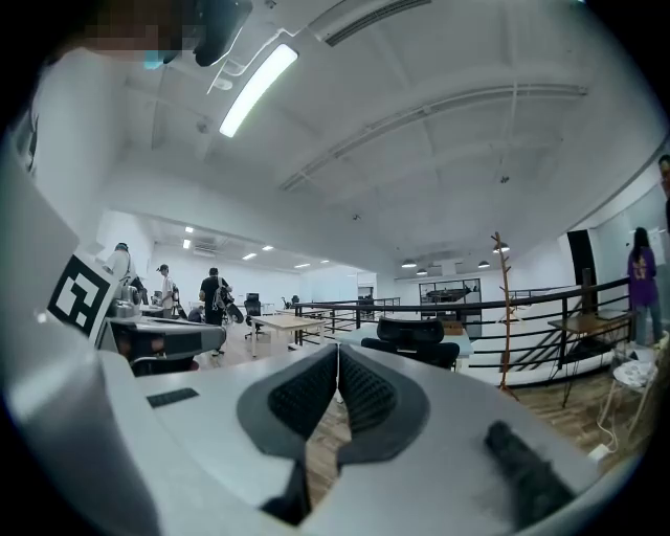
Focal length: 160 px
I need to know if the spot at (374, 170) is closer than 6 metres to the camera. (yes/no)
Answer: Yes
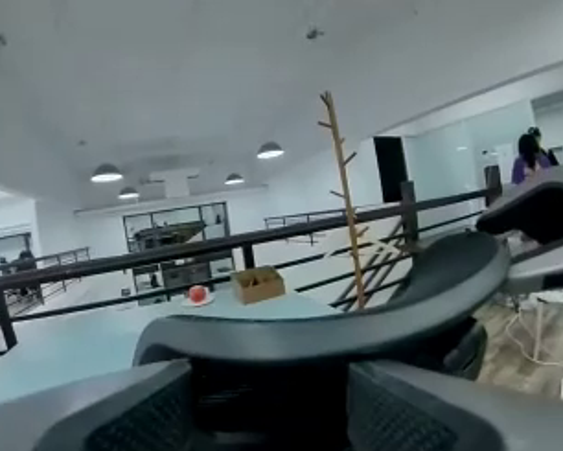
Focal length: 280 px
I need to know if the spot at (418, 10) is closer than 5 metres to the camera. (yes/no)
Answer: Yes
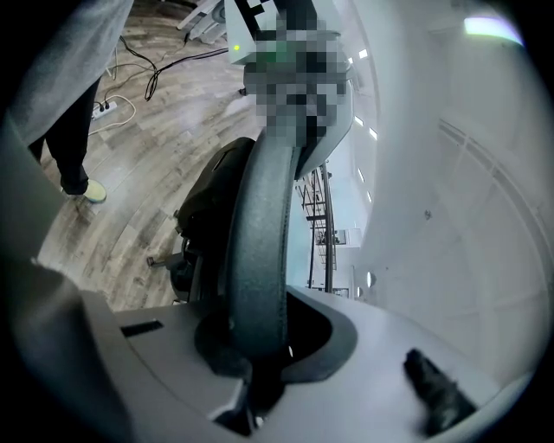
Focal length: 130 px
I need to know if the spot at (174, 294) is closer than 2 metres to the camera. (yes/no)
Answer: Yes
